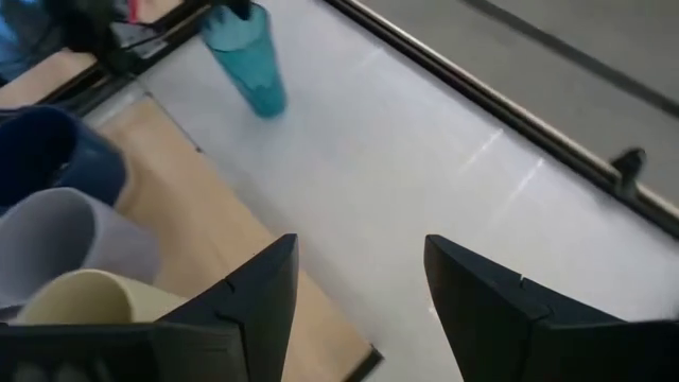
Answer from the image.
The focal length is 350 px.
Towing the navy mug and the tan cup away from the lens together, is the tan cup the trailing one? Answer in JSON.
=> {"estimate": "yes"}
From the camera's point of view, which way should the gripper move to reach the navy mug, right or left? Answer in JSON.
=> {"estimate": "left"}
Suppose a depth sensor read the tan cup as exactly as far away as the navy mug, and the reading for the navy mug was accurate. Was the reading for the tan cup too high or too low? Answer in JSON.
=> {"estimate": "too high"}
Laying a cloth over one half of the frame, left or right, which half leaves the navy mug covered? Answer in JSON.
=> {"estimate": "left"}
